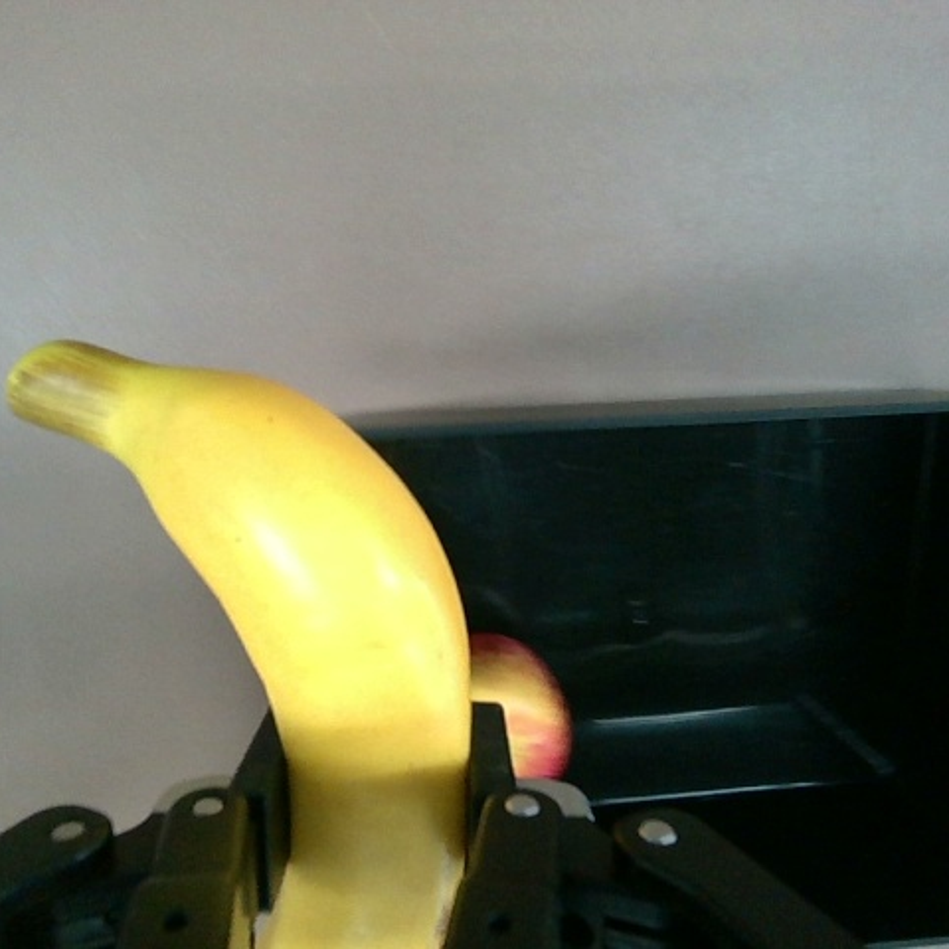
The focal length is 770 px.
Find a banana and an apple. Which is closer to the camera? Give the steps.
Banana: at (309, 538), depth ≈ 11.8 cm
Apple: at (511, 677), depth ≈ 33.6 cm
Comparison: 11.8 < 33.6
Closer to the camera: banana
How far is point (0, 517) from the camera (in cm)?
36.2
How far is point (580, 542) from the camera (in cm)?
38.4
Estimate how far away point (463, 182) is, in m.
0.34
